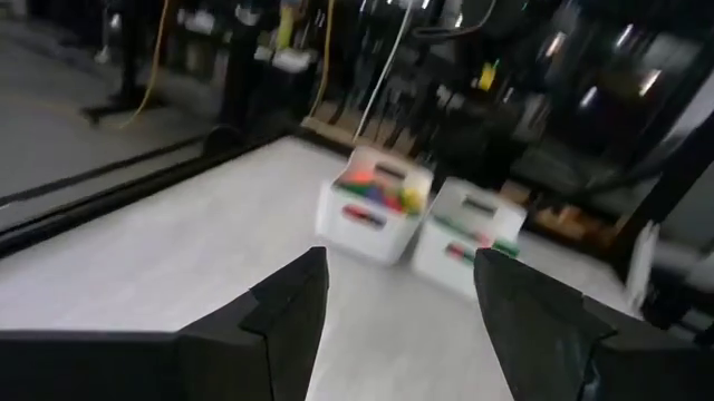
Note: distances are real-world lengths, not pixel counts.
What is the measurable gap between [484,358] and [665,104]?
2800 mm

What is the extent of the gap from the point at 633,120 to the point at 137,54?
3660 millimetres

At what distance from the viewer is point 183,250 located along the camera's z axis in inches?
15.73

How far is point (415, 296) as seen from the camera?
0.445 meters

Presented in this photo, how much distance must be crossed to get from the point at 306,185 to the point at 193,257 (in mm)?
258

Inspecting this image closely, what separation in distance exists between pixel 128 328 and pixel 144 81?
3.398 metres

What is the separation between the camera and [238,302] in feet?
0.236

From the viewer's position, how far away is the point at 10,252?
32.8 cm

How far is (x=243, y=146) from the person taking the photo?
25.78 inches

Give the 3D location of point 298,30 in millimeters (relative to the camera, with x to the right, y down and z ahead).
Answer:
(-432, -1220, 2523)

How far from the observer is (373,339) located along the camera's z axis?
1.206 ft

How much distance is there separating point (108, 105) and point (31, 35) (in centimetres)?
168.9

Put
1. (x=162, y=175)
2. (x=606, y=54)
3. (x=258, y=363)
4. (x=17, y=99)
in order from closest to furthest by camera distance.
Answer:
(x=258, y=363), (x=162, y=175), (x=606, y=54), (x=17, y=99)

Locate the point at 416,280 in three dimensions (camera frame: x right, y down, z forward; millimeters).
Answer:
(74, 100, 475)

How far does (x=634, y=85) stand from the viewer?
7.492 ft

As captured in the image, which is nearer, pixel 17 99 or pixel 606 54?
pixel 606 54

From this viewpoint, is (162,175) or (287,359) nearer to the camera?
(287,359)

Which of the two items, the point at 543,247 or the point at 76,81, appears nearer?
the point at 543,247

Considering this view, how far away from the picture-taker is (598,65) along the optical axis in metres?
2.246

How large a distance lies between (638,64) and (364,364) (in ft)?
9.110

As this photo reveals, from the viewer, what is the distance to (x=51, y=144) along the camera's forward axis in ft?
7.028

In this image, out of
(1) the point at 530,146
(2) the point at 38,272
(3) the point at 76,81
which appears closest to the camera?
(2) the point at 38,272

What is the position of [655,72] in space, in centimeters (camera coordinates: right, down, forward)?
(185.8, -82.7, 224.8)
